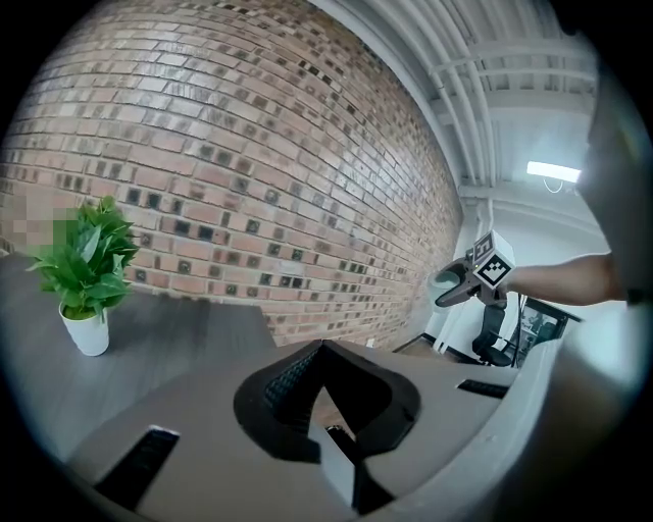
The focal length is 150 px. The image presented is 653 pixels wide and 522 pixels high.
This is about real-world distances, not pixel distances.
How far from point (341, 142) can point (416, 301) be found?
5.687 ft

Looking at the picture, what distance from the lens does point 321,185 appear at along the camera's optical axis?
586mm

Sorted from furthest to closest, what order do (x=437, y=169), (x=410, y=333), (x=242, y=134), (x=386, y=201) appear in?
(x=410, y=333) → (x=437, y=169) → (x=386, y=201) → (x=242, y=134)

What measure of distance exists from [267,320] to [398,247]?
939mm

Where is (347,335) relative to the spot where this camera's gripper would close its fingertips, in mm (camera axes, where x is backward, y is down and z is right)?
(-870, 465, 138)

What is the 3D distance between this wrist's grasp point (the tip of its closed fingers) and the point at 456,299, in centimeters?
32.0

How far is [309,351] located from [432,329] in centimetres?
319.8

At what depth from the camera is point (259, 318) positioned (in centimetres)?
49.6

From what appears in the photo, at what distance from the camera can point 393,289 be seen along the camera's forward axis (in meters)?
1.159

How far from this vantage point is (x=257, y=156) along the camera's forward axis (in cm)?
42.7

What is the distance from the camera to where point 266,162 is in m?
0.450

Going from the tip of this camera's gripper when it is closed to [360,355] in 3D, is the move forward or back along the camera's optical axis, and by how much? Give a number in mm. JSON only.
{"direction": "back", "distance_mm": 29}

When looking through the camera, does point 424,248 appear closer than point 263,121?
No

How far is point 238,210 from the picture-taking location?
1.466 ft

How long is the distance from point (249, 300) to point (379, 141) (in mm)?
993

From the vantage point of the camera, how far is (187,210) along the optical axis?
358mm

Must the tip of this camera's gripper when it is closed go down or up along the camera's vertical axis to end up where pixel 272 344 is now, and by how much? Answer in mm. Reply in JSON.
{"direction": "down", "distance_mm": 190}

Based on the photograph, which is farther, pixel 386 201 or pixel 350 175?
pixel 386 201

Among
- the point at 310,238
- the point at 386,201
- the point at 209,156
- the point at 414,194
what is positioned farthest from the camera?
the point at 414,194

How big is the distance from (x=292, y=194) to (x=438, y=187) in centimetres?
148.5

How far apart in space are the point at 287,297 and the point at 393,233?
2.495 ft

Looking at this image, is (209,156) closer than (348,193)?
Yes

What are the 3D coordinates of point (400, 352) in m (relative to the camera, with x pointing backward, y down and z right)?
(-1.785, 1.254, 1.007)

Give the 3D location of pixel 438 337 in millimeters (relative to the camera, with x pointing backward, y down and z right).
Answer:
(-2063, 1299, 1860)

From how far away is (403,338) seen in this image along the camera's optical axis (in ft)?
5.818

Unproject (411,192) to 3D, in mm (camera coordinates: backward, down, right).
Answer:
(-968, -486, 612)

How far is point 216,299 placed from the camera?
1.562 ft
